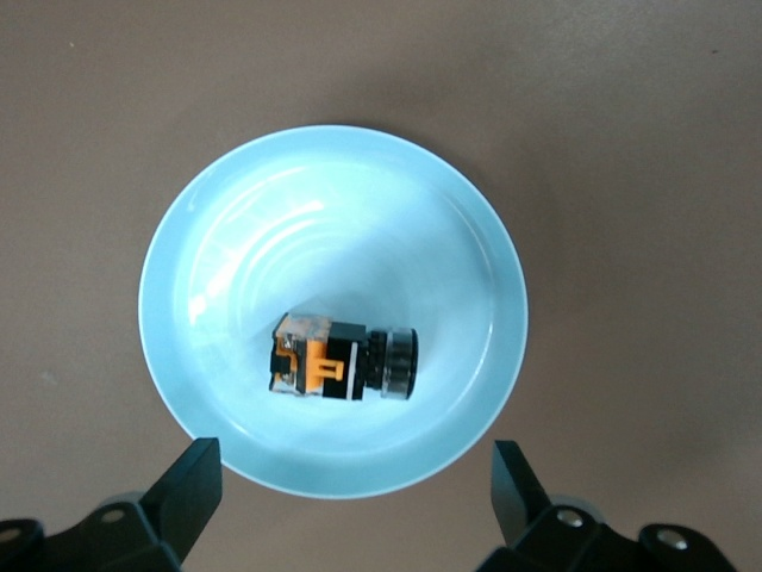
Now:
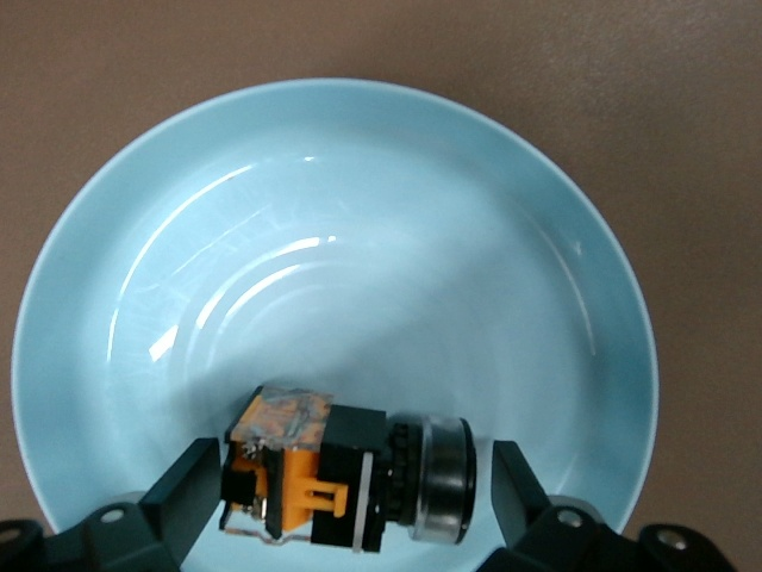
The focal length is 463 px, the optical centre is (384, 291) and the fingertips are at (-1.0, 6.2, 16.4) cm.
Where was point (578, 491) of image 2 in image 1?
[491, 365]
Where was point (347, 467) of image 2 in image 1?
[342, 350]
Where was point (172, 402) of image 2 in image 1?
[229, 324]
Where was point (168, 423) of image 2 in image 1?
[227, 339]
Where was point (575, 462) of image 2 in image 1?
[488, 350]
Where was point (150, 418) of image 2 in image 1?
[215, 335]
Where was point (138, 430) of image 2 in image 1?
[207, 343]
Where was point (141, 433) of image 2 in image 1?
[209, 344]
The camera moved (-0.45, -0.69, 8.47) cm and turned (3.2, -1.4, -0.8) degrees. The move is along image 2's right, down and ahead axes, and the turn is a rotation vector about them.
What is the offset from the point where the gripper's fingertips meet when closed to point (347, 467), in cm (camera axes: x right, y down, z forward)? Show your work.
Same point in image 1: (342, 350)
Lens distortion: small
Corrected for the turn = (342, 350) rotated by (-3.2, 1.4, 0.8) degrees = (352, 376)
Disparity in y = 376 - 467 = -91 px
Pixels from centre = 376 - 291 = 85 px
Depth = (focal length · move down - pixels from centre · move ahead) / disparity = (463 · (-0.69) - 85 · 8.47) / (-91) = (-319.47 - 719.95) / (-91) = -1039.42 / (-91) = 11.4 cm
Right of the camera = (x - centre x) · depth / focal length = (347 - 384) · 11.4 / 463 = -0.9 cm
Down from the camera = (y - centre y) · depth / focal length = (467 - 291) · 11.4 / 463 = 4.3 cm
From the fingertips = (right, down, depth) - fingertips = (-0.9, 4.3, 11.4) - (-1.0, 6.2, 16.4) = (0.1, -1.9, -5.0) cm
Is that point where the fingertips would close? no
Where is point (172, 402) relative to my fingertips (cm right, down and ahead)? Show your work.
Same point in image 1: (229, 324)
Lens distortion: small
Corrected for the turn = (229, 324) rotated by (-3.2, 1.4, 0.8) degrees = (240, 348)
Disparity in x = 240 - 172 = 68 px
Pixels from centre = 240 - 384 = -144 px
Depth = (focal length · move right - pixels from centre · move ahead) / disparity = (463 · (-0.45) - (-144) · 8.47) / 68 = (-208.35 - (-1219.68)) / 68 = 1011.33 / 68 = 14.9 cm
Right of the camera = (x - centre x) · depth / focal length = (172 - 384) · 14.9 / 463 = -6.8 cm
Down from the camera = (y - centre y) · depth / focal length = (402 - 291) · 14.9 / 463 = 3.6 cm
From the fingertips = (right, down, depth) - fingertips = (-6.8, 3.6, 14.9) - (-1.0, 6.2, 16.4) = (-5.8, -2.6, -1.5) cm
Is that point where the fingertips would close? no
